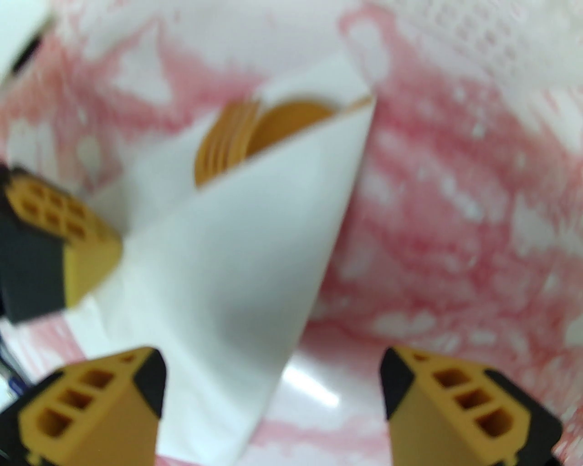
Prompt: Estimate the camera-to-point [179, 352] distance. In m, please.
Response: It's 0.130 m away.

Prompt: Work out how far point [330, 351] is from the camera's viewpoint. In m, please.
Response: 0.122 m, roughly.

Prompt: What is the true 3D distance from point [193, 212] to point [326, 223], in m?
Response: About 0.055 m, straight-line.

